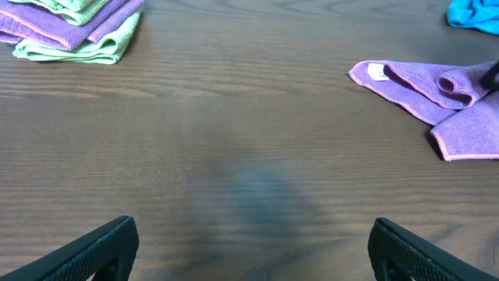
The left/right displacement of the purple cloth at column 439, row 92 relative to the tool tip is 25 cm to the right.
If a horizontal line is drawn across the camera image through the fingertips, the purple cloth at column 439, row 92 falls above it.
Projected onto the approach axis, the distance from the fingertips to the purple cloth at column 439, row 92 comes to 26 cm.
